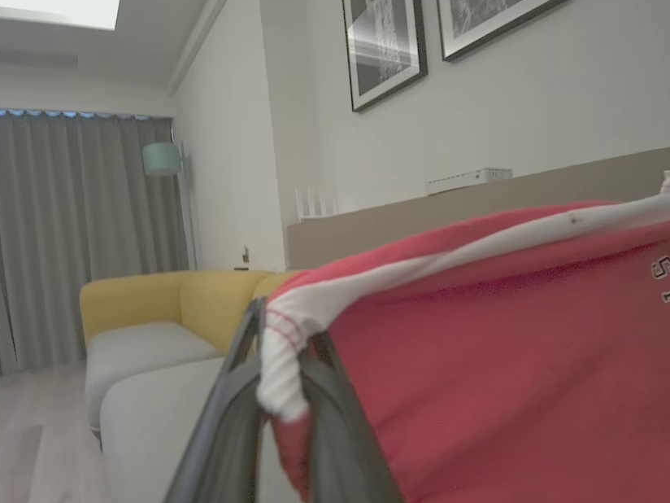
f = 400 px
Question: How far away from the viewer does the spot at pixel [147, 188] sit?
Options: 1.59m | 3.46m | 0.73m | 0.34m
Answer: 3.46m

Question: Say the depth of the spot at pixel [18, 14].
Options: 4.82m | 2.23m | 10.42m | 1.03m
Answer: 2.23m

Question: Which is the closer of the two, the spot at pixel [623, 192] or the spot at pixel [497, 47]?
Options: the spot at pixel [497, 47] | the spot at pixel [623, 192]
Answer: the spot at pixel [623, 192]

